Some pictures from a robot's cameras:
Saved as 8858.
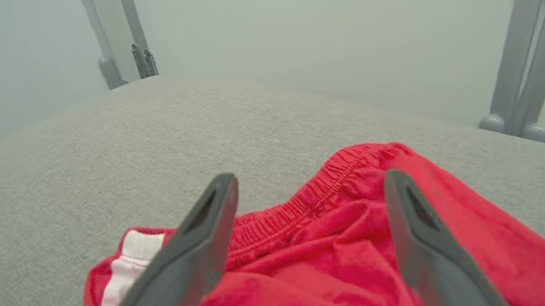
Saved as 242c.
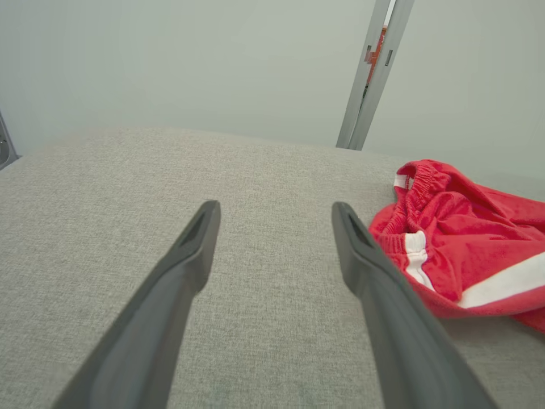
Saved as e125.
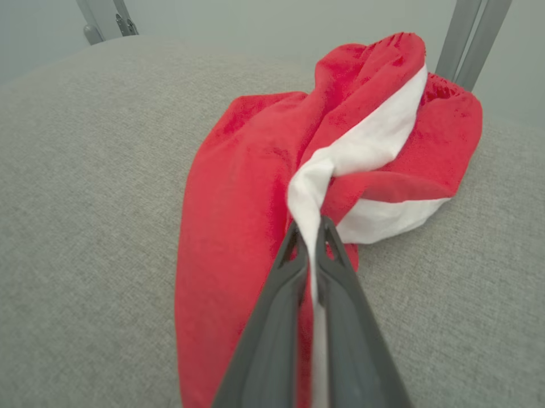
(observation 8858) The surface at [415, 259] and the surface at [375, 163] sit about 6.1 inches from each other.
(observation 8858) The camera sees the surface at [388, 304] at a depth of 6.6 inches.
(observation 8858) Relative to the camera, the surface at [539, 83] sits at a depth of 21.4 inches.
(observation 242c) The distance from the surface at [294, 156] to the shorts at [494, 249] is 10.0 inches.
